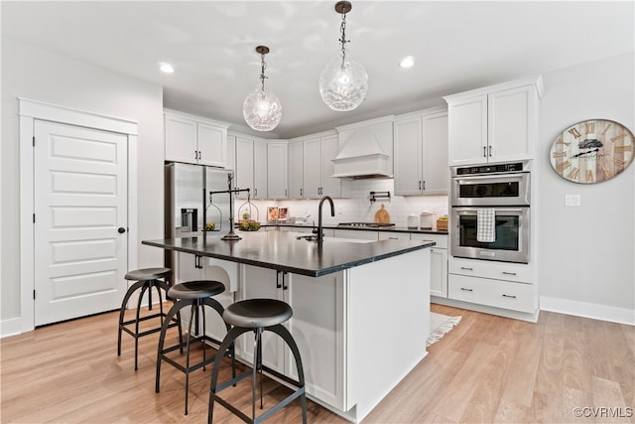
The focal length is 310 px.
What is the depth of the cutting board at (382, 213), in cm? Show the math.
Endpoints: (382, 203), (382, 224)
Physical size: about 32.9 cm
Size in pixels = 224 - 203 = 21 px
Distance from the camera = focal length * physical size / size in pixels = 310 * 32.9 / 21 = 485.7 cm
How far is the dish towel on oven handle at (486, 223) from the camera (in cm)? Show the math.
Endpoints: (486, 208), (486, 242)
Physical size: about 37.3 cm
Size in pixels = 242 - 208 = 34 px
Distance from the camera = focal length * physical size / size in pixels = 310 * 37.3 / 34 = 340.1 cm
